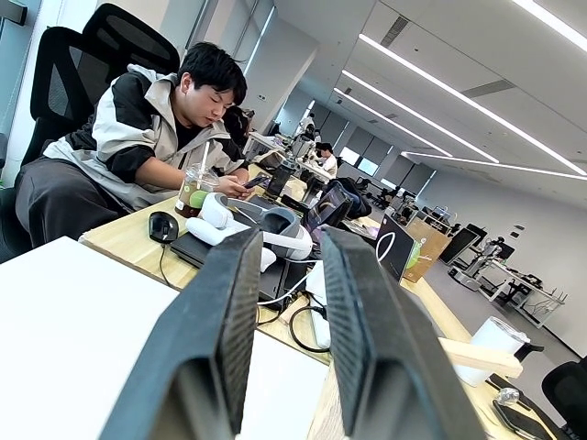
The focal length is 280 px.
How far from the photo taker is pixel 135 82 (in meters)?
0.91

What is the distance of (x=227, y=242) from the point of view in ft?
0.26

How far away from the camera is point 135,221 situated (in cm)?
66.5

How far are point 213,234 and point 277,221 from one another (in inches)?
9.85

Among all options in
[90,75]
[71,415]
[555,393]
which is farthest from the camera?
[555,393]

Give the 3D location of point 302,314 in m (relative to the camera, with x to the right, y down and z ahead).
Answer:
(0.024, 0.205, 0.645)

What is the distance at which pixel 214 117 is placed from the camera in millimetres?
959

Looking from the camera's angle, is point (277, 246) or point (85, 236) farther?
point (277, 246)

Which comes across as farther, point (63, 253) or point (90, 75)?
point (90, 75)

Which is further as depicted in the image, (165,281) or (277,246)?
(277,246)

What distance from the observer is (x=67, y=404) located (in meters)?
0.28

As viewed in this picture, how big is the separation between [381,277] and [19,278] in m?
0.51

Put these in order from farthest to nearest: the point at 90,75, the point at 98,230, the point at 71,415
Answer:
the point at 90,75 > the point at 98,230 > the point at 71,415

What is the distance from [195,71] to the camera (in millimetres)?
878

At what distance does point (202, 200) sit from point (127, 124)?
376mm

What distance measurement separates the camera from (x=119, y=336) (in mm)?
381

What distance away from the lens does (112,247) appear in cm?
54.4

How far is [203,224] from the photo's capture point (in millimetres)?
669

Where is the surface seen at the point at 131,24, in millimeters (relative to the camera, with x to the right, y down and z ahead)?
(-580, -734, 1002)

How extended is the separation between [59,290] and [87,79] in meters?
0.94

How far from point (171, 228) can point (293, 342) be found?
0.38 m

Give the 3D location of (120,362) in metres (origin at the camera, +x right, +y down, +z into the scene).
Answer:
(-0.215, 0.171, 0.351)

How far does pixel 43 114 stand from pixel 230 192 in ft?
2.25
